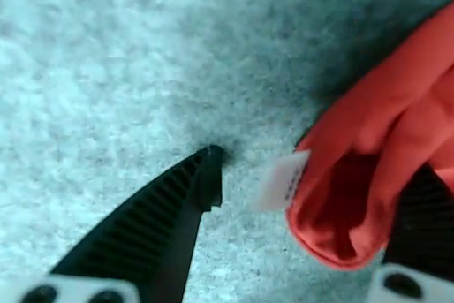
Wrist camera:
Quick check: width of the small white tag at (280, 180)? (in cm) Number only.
1.1
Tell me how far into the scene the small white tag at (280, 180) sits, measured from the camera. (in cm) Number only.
13.8
